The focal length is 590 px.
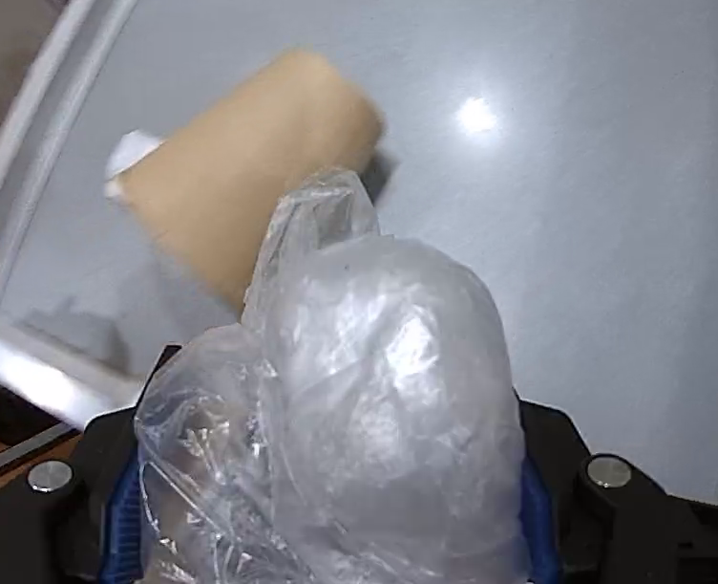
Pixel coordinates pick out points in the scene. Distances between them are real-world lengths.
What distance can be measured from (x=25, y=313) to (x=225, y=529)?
0.232m

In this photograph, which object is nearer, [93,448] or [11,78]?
[93,448]

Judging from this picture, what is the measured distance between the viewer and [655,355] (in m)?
0.204

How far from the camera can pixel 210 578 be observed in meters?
0.079

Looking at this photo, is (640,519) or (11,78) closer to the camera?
(640,519)

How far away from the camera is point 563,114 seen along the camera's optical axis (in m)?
0.233

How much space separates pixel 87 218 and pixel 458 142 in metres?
0.179

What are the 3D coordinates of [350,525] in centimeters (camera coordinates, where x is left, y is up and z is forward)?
(0.1, -3.2, 7.6)

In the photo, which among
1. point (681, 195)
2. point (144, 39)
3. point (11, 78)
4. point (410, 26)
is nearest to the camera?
point (681, 195)

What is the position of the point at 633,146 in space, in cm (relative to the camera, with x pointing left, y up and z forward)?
(-11.7, 5.8, 22.4)

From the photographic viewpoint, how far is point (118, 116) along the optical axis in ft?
0.907

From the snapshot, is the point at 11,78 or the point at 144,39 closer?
the point at 144,39

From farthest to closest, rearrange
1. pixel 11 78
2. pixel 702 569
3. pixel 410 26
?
1. pixel 11 78
2. pixel 410 26
3. pixel 702 569

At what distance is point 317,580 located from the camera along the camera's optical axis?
7.6 cm

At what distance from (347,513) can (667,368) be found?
174 millimetres

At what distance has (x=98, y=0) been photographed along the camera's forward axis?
284 mm

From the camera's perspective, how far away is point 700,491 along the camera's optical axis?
0.188 meters

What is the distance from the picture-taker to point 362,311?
0.260 ft

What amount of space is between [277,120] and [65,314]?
144 mm

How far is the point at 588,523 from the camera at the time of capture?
0.246 feet

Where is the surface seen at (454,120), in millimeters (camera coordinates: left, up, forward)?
(-41, 72, 241)

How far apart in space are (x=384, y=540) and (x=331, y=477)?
0.011m
